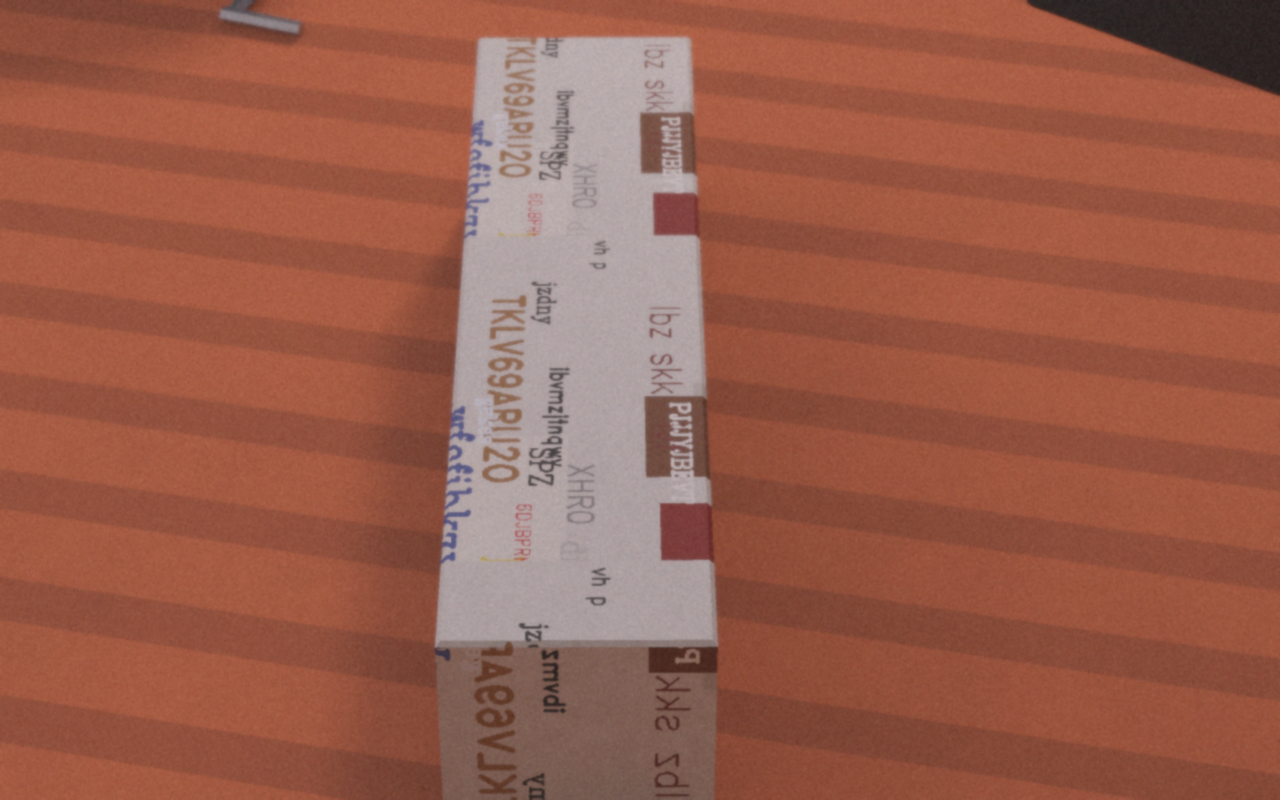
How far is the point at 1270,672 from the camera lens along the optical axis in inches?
20.33

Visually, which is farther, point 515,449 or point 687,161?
point 687,161

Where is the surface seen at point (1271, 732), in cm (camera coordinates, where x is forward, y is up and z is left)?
(50.4, -5.7, -10.8)

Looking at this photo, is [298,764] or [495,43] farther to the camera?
[495,43]

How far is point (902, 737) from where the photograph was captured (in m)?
0.503

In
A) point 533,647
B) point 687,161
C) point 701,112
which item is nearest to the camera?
point 533,647

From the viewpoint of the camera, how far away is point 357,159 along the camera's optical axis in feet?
2.138

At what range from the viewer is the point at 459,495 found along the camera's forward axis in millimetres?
496

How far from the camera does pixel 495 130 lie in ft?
1.936

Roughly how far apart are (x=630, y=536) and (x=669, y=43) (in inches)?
6.45

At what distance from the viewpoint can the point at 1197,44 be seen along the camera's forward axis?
1.709 ft

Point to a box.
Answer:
(579,437)

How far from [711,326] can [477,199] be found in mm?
60

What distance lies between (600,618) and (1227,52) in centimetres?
15.3

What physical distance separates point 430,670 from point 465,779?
0.037m

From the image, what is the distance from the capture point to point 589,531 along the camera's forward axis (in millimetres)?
488

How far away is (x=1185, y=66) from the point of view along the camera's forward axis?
26.98 inches

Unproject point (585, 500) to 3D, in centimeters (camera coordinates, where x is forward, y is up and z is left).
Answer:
(49.5, -1.7, 0.9)
